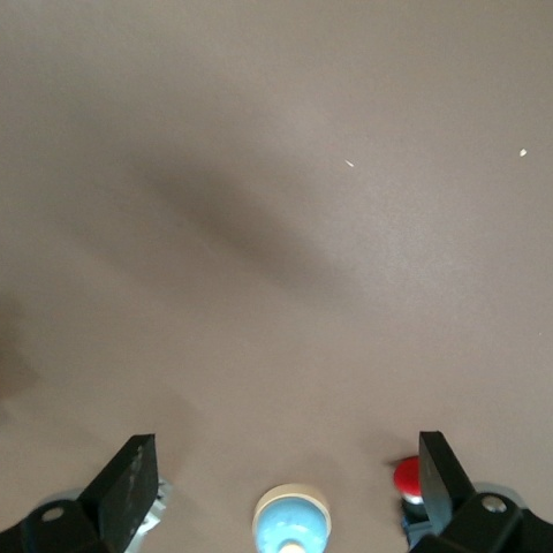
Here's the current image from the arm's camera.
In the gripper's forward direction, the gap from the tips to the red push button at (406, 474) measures 18 centimetres.
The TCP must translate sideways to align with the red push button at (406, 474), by 8 centimetres to the right.
